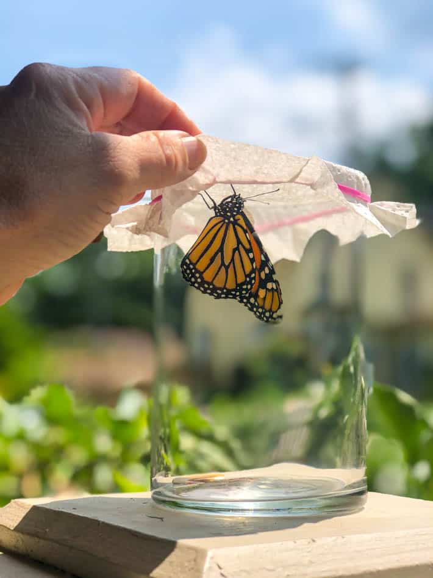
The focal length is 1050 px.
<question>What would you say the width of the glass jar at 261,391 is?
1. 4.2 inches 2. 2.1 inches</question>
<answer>1.</answer>
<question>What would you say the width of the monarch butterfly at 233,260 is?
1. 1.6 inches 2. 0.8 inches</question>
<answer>1.</answer>
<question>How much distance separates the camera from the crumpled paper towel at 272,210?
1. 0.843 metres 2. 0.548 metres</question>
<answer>2.</answer>
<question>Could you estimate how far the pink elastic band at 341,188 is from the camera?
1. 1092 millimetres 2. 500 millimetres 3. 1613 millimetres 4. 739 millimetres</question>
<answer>2.</answer>
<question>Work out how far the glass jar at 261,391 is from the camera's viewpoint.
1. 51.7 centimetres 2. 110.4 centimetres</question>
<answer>1.</answer>
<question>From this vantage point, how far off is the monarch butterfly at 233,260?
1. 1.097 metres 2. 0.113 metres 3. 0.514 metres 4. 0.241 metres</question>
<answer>3.</answer>
